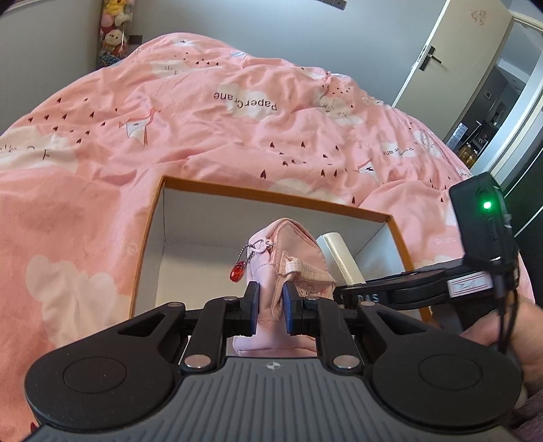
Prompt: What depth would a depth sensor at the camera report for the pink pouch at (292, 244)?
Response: ~18.9cm.

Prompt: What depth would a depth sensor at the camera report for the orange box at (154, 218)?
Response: ~21.9cm.

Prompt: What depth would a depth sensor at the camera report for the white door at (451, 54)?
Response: ~137.3cm.

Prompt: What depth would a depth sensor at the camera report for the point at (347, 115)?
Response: ~81.8cm.

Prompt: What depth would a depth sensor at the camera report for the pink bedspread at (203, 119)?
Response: ~50.7cm.

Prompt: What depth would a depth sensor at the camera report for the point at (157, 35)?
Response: ~145.8cm.

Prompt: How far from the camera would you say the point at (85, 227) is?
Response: ~27.1cm.

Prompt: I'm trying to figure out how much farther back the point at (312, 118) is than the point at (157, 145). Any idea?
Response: ~23.0cm.

